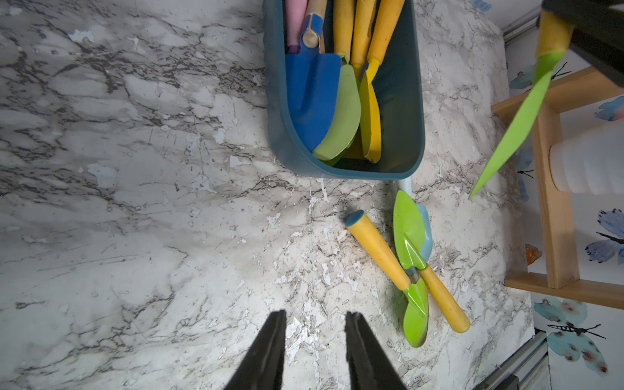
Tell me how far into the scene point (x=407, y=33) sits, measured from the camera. Depth: 0.243 meters.
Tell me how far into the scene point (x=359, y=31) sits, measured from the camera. Depth: 0.227 meters.
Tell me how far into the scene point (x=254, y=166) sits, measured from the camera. Depth: 0.204 meters.
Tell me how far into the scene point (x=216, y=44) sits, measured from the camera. Depth: 0.195 meters.
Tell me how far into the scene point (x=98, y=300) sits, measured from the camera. Depth: 0.144 meters.
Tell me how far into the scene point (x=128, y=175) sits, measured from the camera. Depth: 0.157 meters.
